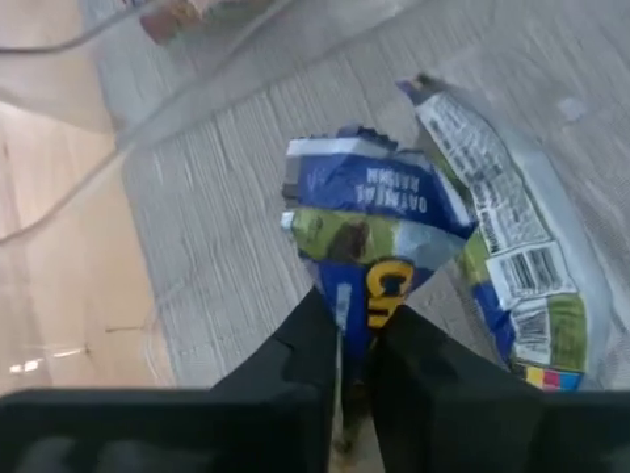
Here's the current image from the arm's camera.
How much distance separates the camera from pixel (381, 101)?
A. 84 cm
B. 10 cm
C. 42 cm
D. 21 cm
D
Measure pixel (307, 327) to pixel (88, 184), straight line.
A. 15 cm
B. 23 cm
B
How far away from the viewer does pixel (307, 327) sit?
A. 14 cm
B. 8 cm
B
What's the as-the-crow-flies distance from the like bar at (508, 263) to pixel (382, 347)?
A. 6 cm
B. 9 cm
B
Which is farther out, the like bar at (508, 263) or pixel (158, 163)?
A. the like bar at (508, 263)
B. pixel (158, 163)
B
